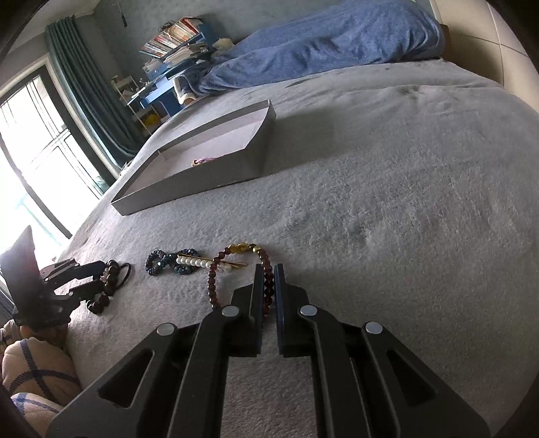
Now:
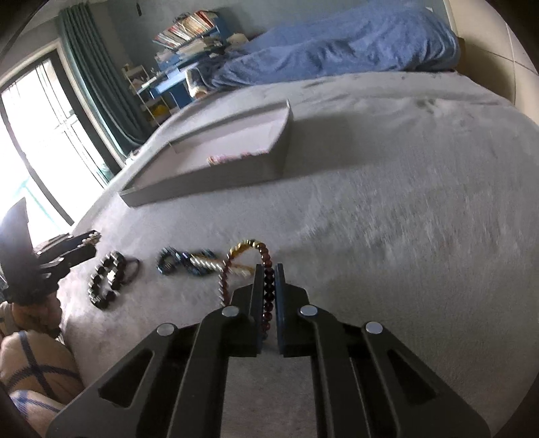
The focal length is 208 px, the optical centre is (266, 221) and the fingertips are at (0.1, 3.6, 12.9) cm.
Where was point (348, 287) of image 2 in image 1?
[327, 277]
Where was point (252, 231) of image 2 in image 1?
[233, 228]
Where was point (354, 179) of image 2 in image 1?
[333, 169]
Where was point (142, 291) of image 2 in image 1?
[132, 294]
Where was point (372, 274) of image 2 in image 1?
[351, 262]
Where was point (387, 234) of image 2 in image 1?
[366, 220]
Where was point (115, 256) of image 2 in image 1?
[109, 263]
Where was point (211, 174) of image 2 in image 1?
[196, 177]
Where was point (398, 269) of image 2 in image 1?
[379, 255]
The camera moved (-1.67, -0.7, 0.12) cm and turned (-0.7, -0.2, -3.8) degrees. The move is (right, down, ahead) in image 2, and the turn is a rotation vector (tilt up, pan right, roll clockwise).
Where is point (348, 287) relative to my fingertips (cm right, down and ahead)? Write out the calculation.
In image 1: (327, 277)
Lens distortion: too large to triangulate
Estimated depth ≈ 11.6 cm
Right of the camera ≈ 5.0 cm
Down from the camera ≈ 4.1 cm
From the fingertips = (right, down, depth) − fingertips = (5.0, 4.1, 11.6) − (0.1, 3.6, 12.9) = (4.9, 0.5, -1.3) cm
Would the fingertips close on that exact spot? maybe
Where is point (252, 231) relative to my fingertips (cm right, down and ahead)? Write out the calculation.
In image 1: (233, 228)
Lens distortion: small
With the camera's turn undone = (233, 228) rotated by (0.7, 0.2, 3.8) degrees = (233, 223)
Disparity in x = 233 − 252 = -19 px
Pixels from centre = 233 − 266 = -33 px
Depth = (focal length × move right − pixels from centre × move ahead) ÷ disparity = (208 × (-1.67) − (-33) × 0.12) ÷ (-19) = (-347.36 − (-3.96)) ÷ (-19) = -343.4 ÷ (-19) = 18.1 cm
Right of the camera = (x − centre x) × depth ÷ focal length = (252 − 266) × 18.1 ÷ 208 = -1.2 cm
Down from the camera = (y − centre y) × depth ÷ focal length = (231 − 221) × 18.1 ÷ 208 = 0.9 cm
From the fingertips = (right, down, depth) − fingertips = (-1.2, 0.9, 18.1) − (0.1, 3.6, 12.9) = (-1.3, -2.7, 5.2) cm
Would the fingertips close on that exact spot? no
